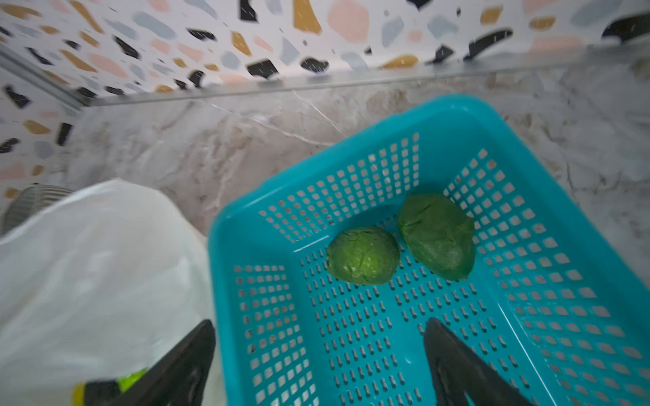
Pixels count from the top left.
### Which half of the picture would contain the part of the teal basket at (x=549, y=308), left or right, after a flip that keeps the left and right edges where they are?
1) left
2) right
2)

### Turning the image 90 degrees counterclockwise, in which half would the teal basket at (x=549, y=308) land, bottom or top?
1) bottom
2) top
2)

